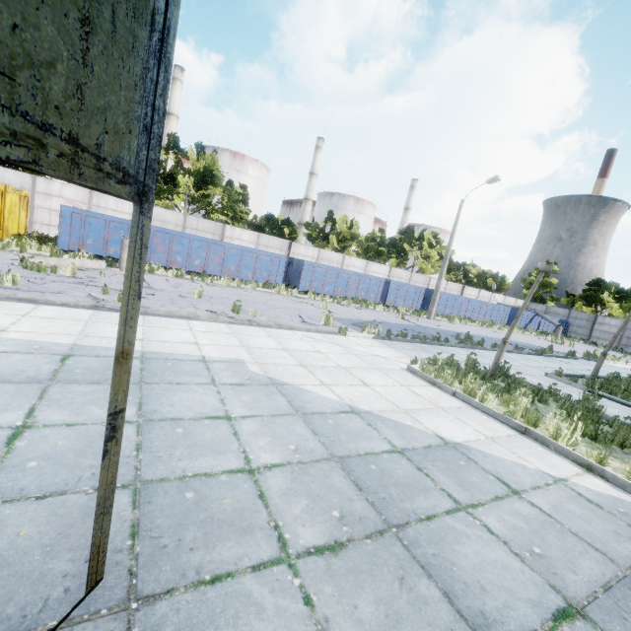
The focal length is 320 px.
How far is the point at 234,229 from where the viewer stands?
25438 millimetres

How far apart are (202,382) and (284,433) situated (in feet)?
5.55

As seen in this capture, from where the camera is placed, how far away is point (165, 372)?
491 cm

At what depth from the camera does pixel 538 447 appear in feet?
17.1

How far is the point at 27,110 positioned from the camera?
3.02ft

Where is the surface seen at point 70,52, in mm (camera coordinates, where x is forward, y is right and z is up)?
(991, -770, 825)

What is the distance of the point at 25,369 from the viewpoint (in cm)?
408

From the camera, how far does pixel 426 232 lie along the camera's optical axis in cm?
3788

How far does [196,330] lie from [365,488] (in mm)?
5591

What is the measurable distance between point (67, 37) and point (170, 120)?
5660 centimetres

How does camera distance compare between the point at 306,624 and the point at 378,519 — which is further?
the point at 378,519

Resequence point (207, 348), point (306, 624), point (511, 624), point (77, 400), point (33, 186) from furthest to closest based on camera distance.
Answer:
point (33, 186) → point (207, 348) → point (77, 400) → point (511, 624) → point (306, 624)

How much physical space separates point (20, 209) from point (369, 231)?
2333 inches

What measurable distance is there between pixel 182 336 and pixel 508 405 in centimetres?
716

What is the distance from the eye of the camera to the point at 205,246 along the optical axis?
718 inches

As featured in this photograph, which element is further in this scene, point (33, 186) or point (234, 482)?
point (33, 186)

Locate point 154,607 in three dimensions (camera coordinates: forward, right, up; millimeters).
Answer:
(1816, -928, -1683)

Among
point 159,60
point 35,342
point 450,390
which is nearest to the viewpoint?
point 159,60

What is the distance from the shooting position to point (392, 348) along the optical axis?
34.3 ft

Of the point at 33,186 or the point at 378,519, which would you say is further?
the point at 33,186

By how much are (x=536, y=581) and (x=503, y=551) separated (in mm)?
278

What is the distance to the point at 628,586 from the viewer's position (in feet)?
8.98

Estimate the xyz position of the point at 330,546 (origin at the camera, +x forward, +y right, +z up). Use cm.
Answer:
(247, 12, -181)
